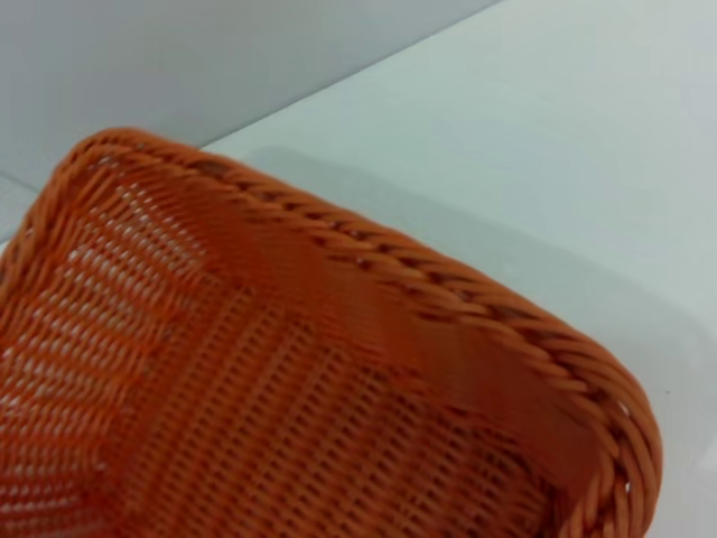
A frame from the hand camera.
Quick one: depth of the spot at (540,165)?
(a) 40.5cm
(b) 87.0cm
(a) 40.5cm

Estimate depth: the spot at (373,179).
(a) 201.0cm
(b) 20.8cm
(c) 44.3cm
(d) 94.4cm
(c) 44.3cm

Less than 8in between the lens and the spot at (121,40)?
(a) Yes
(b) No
(b) No

